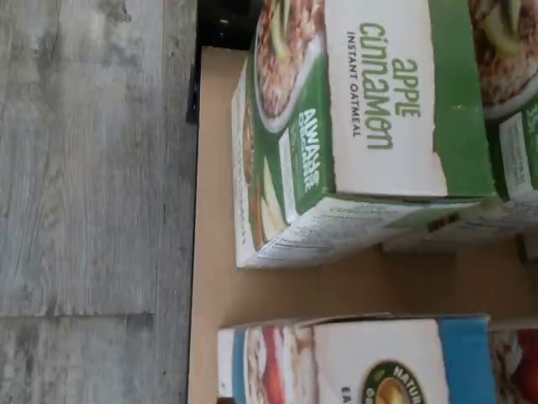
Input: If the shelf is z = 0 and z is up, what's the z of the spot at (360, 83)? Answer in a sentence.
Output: Its height is 20.2 cm.
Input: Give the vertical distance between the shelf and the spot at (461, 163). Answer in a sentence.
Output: It's 20.0 cm up.
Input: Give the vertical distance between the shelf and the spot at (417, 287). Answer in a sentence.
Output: It's 0.0 cm up.
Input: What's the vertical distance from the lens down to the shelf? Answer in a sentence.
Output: The camera is at 35.8 cm.
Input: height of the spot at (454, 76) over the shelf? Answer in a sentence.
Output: It's 20.0 cm up.
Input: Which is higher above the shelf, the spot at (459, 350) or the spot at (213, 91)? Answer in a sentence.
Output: The spot at (459, 350) is higher.
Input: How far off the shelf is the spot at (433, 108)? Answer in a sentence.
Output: It's 20.0 cm up.
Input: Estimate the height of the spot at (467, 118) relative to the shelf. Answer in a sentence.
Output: Its height is 19.9 cm.
